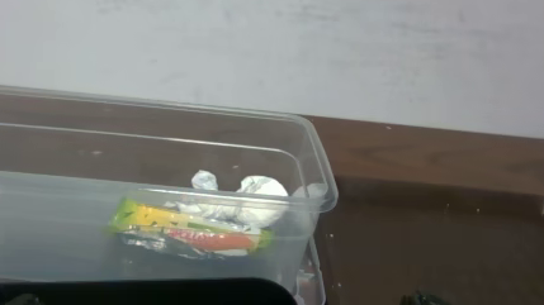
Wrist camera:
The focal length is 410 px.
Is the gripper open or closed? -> Can't tell from this view
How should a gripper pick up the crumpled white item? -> Gently, with a light pinch
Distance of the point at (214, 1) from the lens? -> 543 millimetres
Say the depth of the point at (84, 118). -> 356 millimetres
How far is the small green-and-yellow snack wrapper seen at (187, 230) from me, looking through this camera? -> 256 millimetres
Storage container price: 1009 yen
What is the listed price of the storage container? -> 1009 yen
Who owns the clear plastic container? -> The photo can't tell
